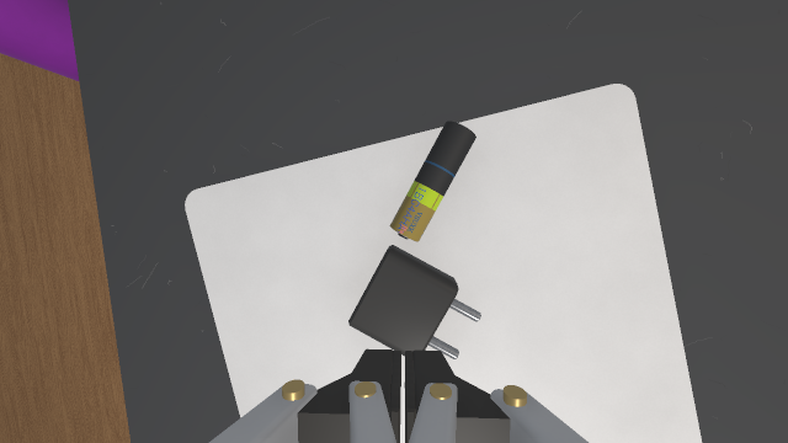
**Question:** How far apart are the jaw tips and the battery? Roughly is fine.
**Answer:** 7 cm

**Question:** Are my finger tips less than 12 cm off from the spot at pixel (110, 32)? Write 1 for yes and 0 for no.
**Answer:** 0

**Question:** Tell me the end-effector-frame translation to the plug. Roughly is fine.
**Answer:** 0 cm right; 0 cm up; 4 cm forward

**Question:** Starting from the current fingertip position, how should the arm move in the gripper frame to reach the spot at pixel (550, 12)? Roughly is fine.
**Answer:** 6 cm right; 13 cm up; 6 cm forward

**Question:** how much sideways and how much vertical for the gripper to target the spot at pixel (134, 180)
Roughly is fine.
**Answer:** 13 cm left; 6 cm up

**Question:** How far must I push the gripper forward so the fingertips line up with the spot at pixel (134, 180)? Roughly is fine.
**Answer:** 6 cm

